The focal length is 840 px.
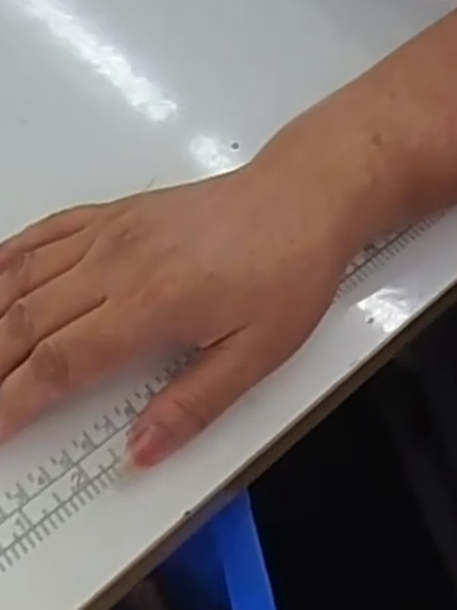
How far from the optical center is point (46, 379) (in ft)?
0.967

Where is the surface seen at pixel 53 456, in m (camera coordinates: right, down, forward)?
(-0.065, 0.056, 0.317)

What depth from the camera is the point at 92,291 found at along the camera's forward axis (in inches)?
12.00

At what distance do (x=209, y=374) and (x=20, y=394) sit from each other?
0.067m

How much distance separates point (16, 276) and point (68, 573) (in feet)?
0.356

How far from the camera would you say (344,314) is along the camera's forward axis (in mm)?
340

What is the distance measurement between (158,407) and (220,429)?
0.088 feet

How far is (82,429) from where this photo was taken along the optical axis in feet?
1.048

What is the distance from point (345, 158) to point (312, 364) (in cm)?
8.1

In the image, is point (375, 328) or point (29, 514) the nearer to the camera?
point (29, 514)

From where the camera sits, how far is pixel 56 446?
12.50 inches

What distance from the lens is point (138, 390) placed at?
328 mm

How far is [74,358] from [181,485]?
0.062 m

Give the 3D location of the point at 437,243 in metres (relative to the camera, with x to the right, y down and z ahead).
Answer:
(0.089, -0.026, 0.356)

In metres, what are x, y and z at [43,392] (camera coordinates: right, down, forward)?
(-0.065, 0.030, 0.297)

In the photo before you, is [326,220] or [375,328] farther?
[375,328]

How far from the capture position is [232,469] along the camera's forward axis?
1.029ft

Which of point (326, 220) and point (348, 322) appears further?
point (348, 322)

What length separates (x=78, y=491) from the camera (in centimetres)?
31.1

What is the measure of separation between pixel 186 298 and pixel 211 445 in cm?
5.9

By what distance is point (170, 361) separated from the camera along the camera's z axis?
0.331 meters
